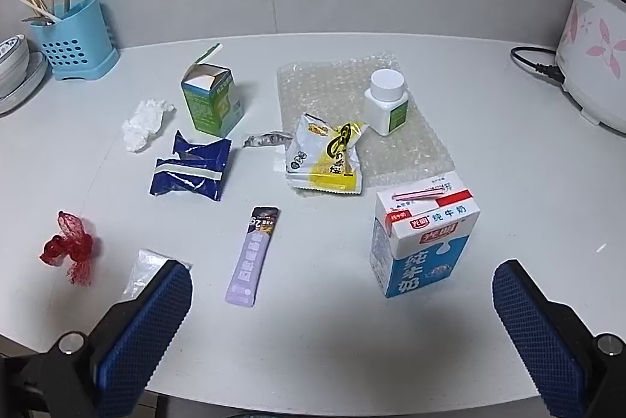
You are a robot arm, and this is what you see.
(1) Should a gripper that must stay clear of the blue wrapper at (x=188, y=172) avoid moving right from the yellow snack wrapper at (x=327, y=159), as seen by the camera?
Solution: No
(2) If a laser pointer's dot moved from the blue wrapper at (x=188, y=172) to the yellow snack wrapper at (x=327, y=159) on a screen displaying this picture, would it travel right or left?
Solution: Right
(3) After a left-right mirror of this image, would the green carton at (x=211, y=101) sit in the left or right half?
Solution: Right
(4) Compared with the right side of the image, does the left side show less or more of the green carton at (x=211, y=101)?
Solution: More
